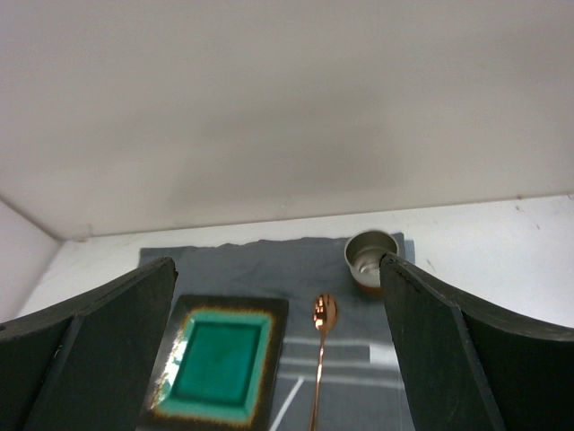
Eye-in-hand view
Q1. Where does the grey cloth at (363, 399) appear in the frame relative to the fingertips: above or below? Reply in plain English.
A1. In the frame, the grey cloth at (363, 399) is below the fingertips.

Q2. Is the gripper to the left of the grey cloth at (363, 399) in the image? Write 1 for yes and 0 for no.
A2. 1

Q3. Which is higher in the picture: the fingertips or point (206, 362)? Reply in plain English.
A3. In the picture, the fingertips appear higher than point (206, 362).

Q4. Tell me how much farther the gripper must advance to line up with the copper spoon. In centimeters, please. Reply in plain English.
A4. Approx. 16.4cm.

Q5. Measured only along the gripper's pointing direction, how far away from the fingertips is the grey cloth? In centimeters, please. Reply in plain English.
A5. About 2.9cm along the axis.

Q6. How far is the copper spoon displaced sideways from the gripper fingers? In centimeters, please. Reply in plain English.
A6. 6.3cm to the right to line up with the copper spoon.

